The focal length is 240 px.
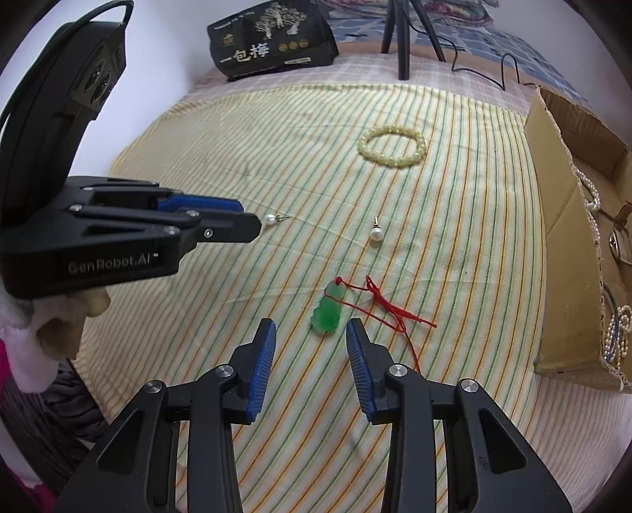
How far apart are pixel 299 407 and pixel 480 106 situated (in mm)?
342

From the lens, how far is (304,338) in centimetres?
13.9

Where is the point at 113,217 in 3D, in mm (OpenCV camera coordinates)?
(-83, -19, 75)

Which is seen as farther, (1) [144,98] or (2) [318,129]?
(1) [144,98]

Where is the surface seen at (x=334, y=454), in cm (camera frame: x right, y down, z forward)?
(1.3, 10.8, 10.5)

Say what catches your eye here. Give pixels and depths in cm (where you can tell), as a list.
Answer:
- green pendant (325, 315): 14.0 cm
- black bag (273, 40)
- cardboard box (560, 220)
- pale bead bracelet (392, 145)
- red cord (390, 310)

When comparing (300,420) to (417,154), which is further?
(417,154)

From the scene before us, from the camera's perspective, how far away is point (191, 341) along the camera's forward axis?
15.8 centimetres

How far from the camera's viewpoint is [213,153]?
0.25 meters

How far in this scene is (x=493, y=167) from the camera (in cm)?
15.2

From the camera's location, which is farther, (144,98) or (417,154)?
(144,98)

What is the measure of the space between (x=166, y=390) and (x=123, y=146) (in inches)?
21.12

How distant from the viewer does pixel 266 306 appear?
154 mm

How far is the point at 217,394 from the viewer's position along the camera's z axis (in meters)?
0.06

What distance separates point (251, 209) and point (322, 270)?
3.26 inches

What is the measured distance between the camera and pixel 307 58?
0.31 metres

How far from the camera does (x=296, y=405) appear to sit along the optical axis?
0.12 m

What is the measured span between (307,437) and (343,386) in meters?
0.04
